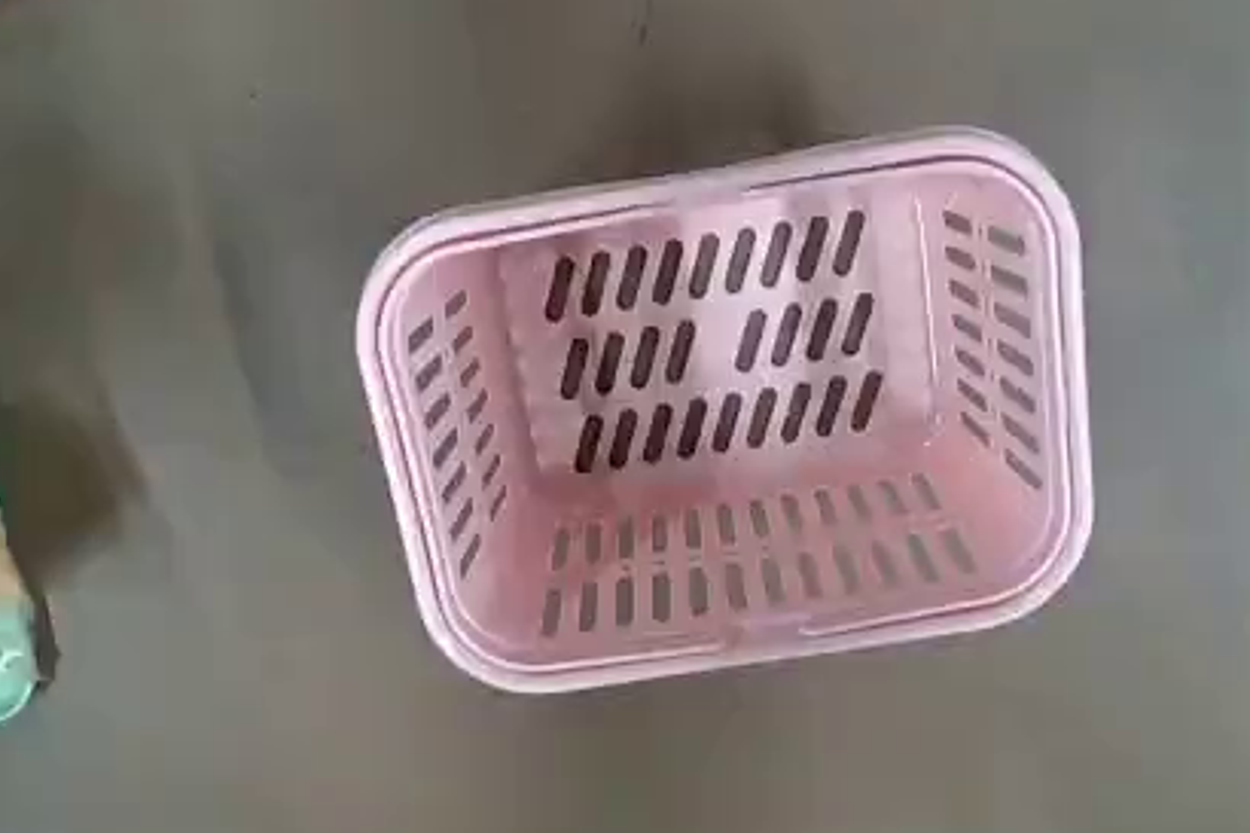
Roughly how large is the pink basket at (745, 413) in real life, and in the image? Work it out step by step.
Physical span ≈ 27.0 cm
Opposite edges: (389, 467), (1079, 361)
Apparent span = √((1079 − 389)² + (467 − 361)²) = 698 px
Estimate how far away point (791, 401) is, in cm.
61.1
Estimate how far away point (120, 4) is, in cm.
55.7
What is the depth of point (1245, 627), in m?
0.647
